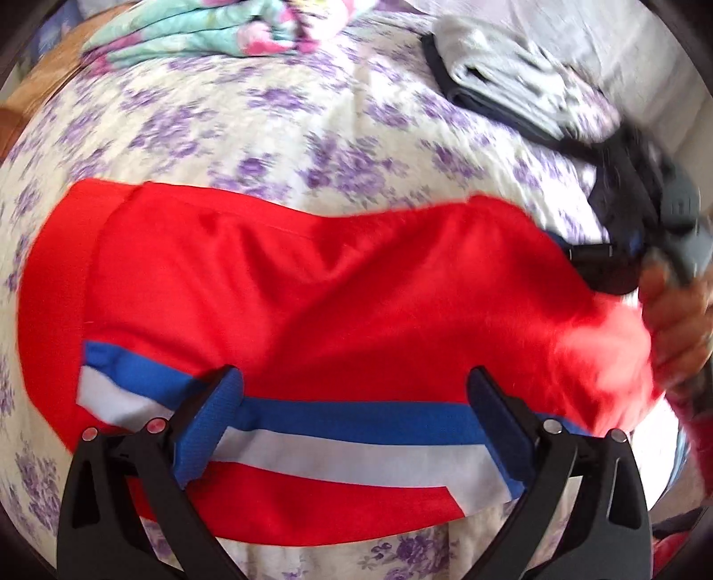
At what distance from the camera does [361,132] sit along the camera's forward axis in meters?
0.193

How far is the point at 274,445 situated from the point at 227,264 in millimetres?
76

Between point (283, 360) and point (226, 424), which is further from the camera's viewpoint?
point (283, 360)

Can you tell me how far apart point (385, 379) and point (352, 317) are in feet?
0.097

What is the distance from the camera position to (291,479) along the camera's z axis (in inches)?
3.41

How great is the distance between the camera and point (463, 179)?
19.9 cm

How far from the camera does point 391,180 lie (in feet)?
0.588

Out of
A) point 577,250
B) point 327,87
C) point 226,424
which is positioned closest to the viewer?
point 226,424

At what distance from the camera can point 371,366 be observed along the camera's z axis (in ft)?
0.365

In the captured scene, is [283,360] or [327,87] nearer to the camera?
[283,360]

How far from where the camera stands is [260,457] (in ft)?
0.292

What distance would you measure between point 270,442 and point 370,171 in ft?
0.566

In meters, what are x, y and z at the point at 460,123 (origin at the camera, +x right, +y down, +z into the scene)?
(0.114, -0.182, 0.238)

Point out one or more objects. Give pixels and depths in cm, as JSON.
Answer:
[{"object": "bed", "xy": [356, 116], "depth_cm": 19.9}, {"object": "red pants", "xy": [289, 286], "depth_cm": 11.6}]

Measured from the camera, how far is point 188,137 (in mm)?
145

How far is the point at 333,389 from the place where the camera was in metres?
0.107

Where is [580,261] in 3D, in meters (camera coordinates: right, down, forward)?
(0.171, -0.024, 0.153)

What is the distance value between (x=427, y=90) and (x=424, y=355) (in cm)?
30.7
